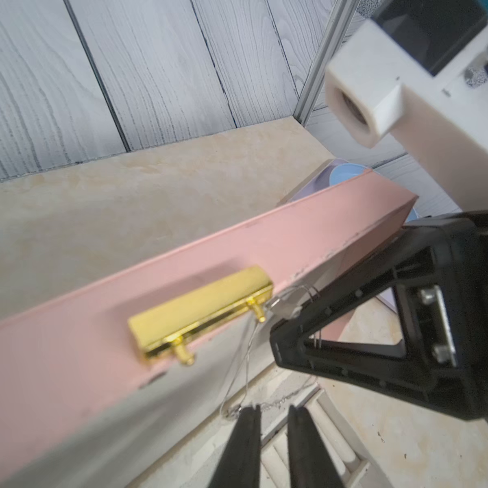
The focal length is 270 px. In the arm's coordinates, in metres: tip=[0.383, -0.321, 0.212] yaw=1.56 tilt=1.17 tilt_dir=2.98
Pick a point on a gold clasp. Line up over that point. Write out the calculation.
Gold clasp: pixel (200, 315)
Spot straight below the gripper: (205, 450)
Gap right in the picture ≈ -0.031 m
Gap up in the picture ≈ 0.008 m
Picture right, in the arm's axes = (cos(yaw), sin(yaw)) = (cos(1.56), sin(1.56)) = (0.011, 1.000)
Picture up, in the arm's axes = (-sin(yaw), cos(yaw)) = (-1.000, 0.011)
Move = gap right × picture right + gap up × picture up = -0.031 × (0.011, 1.000) + 0.008 × (-1.000, 0.011) = (-0.008, -0.031) m
Goal = tip + move = (0.383, -0.321) + (-0.008, -0.031) = (0.375, -0.352) m
Distance to move = √((-0.008)² + (-0.031)²) = 0.032 m
Already lined up (within 0.02 m)? 0.032 ≥ 0.02, so no
